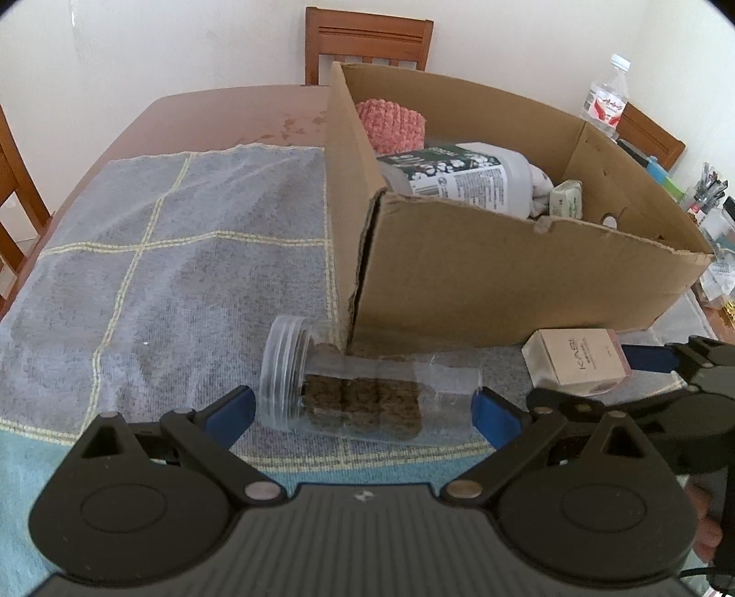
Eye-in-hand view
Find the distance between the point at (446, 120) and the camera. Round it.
Around 28 cm
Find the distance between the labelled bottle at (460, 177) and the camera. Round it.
Around 15 cm
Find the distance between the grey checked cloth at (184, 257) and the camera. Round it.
Around 21 cm
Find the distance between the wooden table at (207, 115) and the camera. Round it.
Around 38 cm
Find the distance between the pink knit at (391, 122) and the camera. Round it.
Around 23 cm
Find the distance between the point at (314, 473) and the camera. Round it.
Around 15 cm
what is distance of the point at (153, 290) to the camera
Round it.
Around 19 cm
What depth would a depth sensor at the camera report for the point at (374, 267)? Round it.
Around 13 cm
